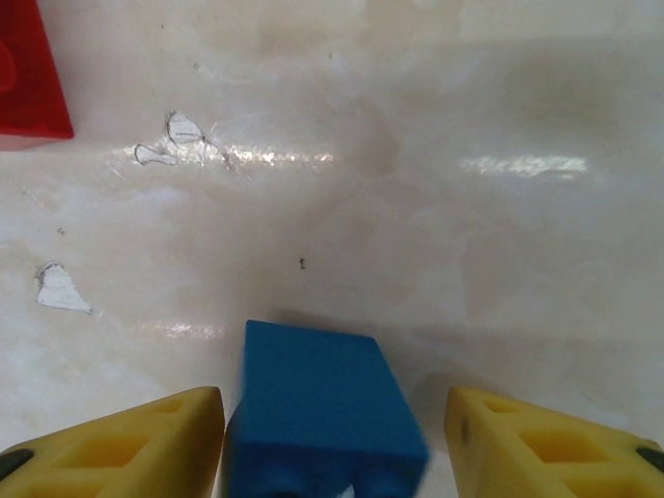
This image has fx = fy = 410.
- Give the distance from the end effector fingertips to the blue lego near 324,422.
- 2.4 cm
